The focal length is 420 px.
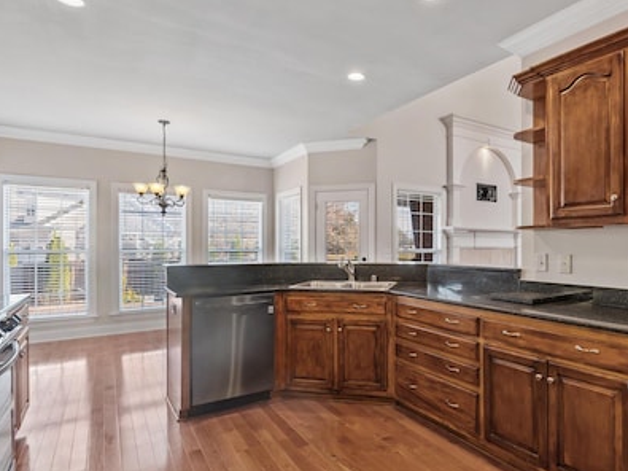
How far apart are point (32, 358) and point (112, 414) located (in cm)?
230

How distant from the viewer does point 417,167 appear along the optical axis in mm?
5938

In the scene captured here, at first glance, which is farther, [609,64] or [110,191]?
[110,191]

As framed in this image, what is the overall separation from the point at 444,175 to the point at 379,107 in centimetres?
214

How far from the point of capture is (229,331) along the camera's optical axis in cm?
335

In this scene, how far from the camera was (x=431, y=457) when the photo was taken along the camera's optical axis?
241 centimetres

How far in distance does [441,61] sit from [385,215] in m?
2.78

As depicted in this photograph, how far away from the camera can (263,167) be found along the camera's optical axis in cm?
731

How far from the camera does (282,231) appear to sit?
711 centimetres

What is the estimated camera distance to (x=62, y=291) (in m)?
6.07

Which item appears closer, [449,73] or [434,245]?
[449,73]

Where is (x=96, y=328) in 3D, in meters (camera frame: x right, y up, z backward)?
(-2.86, -1.25, -6.15)

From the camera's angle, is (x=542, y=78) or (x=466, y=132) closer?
(x=542, y=78)

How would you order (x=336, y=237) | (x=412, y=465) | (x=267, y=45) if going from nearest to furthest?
(x=412, y=465) → (x=267, y=45) → (x=336, y=237)

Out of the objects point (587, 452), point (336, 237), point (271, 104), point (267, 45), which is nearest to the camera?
point (587, 452)

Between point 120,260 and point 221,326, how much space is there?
3.62 m

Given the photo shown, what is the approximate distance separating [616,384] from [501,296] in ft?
2.78

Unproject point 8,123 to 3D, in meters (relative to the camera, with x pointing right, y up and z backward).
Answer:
(-3.59, 1.35, -5.64)

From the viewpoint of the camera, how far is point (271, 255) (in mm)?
7317

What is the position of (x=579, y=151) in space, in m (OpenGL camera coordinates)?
(1.49, 0.47, -2.15)

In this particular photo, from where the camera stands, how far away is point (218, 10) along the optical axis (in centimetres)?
268

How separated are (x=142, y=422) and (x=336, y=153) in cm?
408

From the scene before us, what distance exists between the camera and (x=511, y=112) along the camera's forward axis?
6486mm
